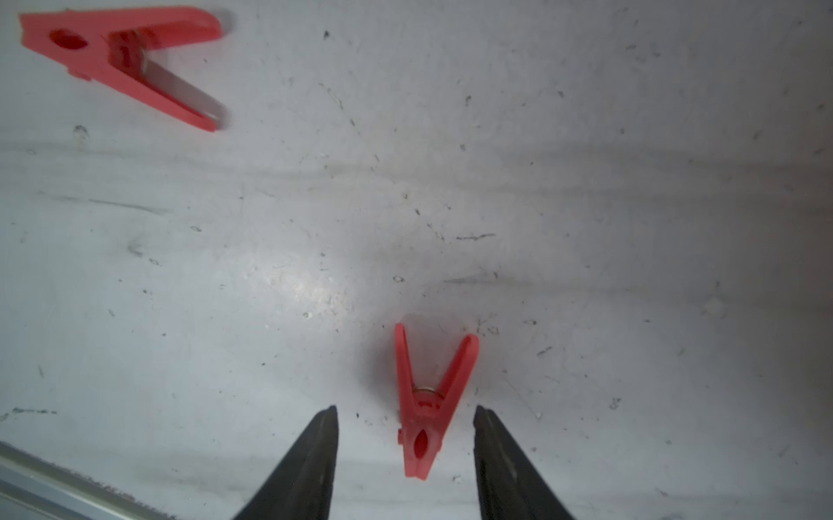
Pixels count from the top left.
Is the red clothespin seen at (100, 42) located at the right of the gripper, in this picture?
No
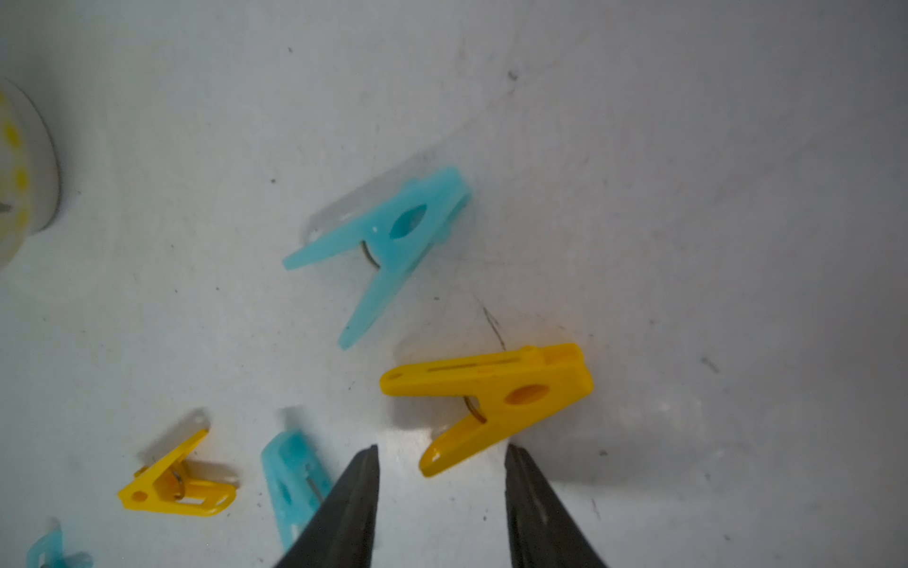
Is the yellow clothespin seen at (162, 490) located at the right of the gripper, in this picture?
No
